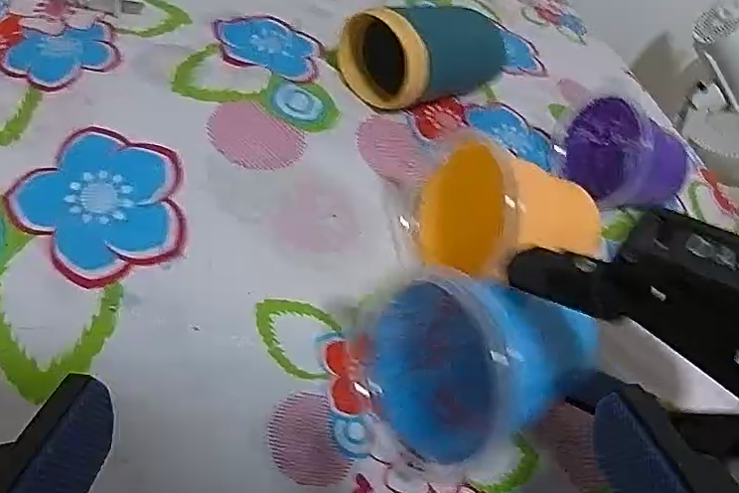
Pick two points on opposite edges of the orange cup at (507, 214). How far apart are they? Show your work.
Actual size ~ 9.4 cm
Edges: (417, 193), (601, 236)
Size in pixels = sqrt((601 - 417)**2 + (236 - 193)**2) = 189 px
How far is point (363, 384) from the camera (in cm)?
24.1
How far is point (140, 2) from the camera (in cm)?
39.1
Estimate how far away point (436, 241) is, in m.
0.293
